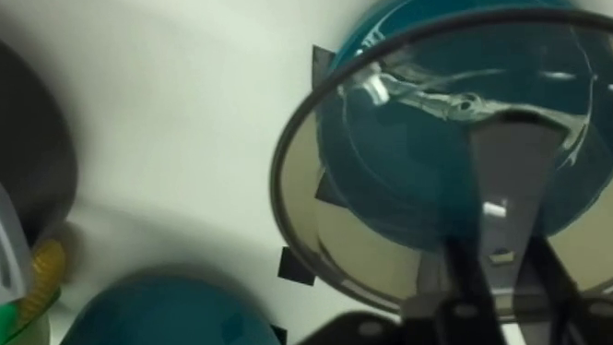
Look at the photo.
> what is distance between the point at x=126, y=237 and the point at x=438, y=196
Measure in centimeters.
20.0
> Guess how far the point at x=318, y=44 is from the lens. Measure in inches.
10.2
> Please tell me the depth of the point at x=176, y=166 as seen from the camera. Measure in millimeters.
298
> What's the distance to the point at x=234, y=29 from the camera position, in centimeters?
26.0
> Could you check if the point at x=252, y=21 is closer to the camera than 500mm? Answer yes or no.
yes
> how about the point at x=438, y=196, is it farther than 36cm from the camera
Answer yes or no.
no
